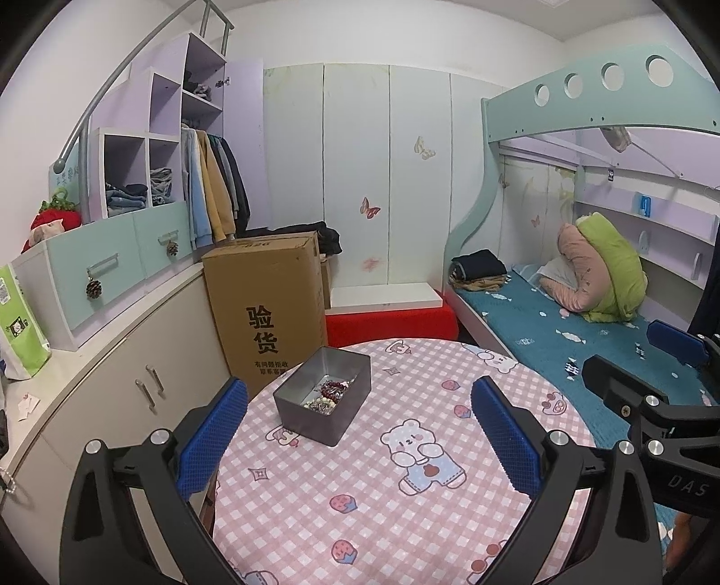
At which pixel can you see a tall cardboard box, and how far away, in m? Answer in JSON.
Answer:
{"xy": [266, 306], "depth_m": 1.055}

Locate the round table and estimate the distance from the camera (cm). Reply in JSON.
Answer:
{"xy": [387, 495], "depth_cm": 27.8}

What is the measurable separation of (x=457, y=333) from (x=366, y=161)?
1.178m

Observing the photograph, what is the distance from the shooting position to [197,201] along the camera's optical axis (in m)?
0.990

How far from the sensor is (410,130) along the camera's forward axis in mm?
1454

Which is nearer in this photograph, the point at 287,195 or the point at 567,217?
the point at 287,195

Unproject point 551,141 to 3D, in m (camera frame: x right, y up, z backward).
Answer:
(1.073, 0.906, -1.101)

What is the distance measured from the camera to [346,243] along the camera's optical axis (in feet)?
5.649

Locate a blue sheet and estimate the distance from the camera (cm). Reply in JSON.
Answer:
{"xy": [585, 338], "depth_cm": 101.9}

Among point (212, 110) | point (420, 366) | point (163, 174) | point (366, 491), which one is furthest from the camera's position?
point (212, 110)

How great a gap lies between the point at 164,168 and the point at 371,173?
115.2 centimetres

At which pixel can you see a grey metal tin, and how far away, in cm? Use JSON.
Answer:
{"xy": [322, 396], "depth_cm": 44.9}

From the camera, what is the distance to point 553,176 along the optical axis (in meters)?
1.559

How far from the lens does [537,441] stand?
0.213 ft

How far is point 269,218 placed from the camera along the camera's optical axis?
156.6 centimetres

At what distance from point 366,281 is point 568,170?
1835 millimetres

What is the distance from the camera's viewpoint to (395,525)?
0.237 metres

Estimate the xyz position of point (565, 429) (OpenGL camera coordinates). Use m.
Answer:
(0.323, -0.203, -0.318)

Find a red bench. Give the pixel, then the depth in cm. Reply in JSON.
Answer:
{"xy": [392, 324], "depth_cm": 154.7}

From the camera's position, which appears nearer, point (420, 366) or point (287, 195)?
point (420, 366)

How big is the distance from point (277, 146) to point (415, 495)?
1745 mm

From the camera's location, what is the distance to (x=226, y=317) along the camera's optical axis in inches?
41.78
